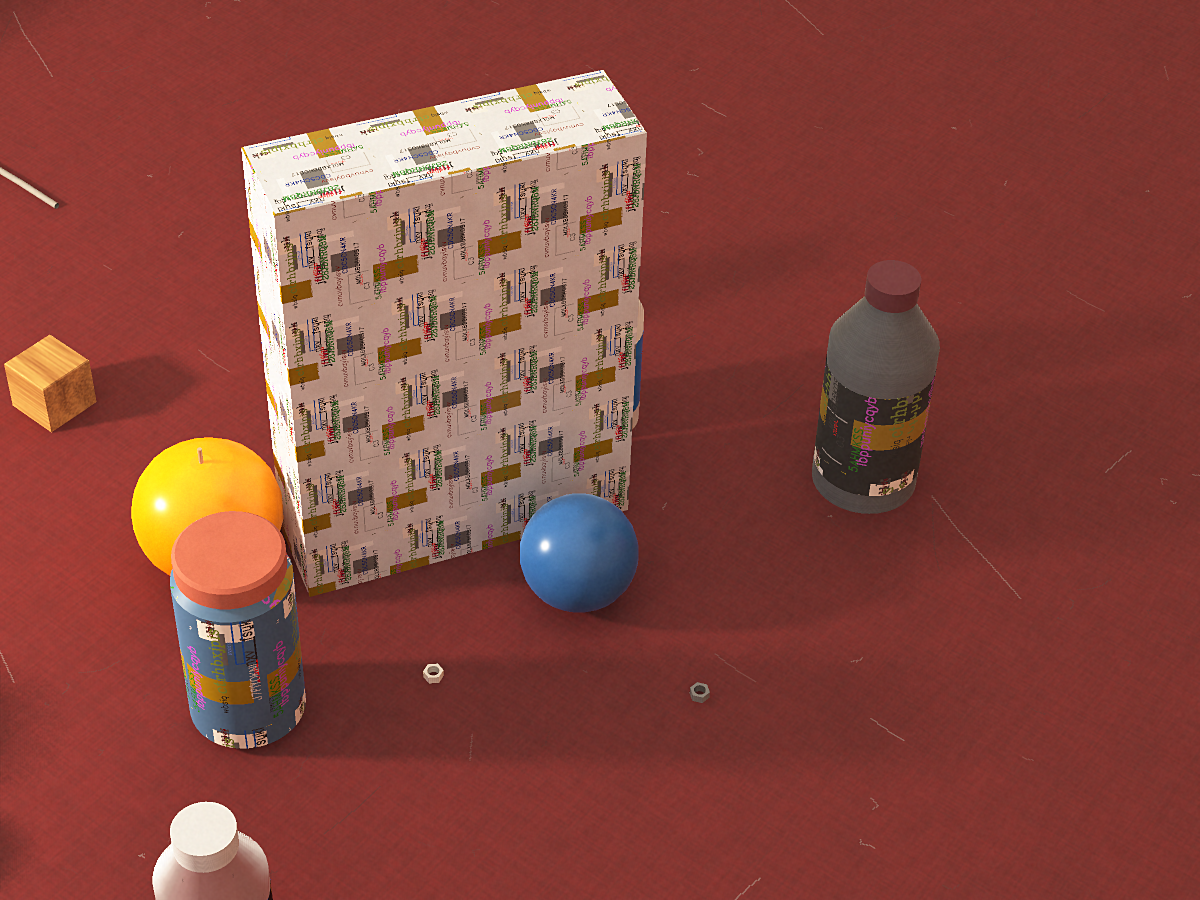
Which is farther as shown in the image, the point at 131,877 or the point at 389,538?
the point at 389,538

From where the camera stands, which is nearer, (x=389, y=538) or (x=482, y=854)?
(x=482, y=854)

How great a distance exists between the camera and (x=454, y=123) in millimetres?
1156

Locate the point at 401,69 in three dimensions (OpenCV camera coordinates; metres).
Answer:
(-0.144, -0.276, 1.660)

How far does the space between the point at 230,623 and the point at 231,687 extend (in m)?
0.050

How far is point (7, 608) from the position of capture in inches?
50.51

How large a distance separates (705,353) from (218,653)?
0.425m

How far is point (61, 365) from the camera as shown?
1374 mm

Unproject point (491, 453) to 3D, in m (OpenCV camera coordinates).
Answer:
(-0.060, 0.002, 1.272)

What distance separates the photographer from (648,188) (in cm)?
156.9

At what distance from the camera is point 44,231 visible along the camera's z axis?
151.9cm

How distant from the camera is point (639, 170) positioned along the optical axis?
1172 millimetres

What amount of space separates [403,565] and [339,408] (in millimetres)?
137

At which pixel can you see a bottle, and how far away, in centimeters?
(876,395), 128.7 centimeters

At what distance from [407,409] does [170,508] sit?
0.144 metres

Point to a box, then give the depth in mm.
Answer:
(447, 321), 1191 mm

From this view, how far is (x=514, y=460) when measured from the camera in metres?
1.283

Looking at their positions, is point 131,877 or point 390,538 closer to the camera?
point 131,877

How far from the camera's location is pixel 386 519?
4.183 feet
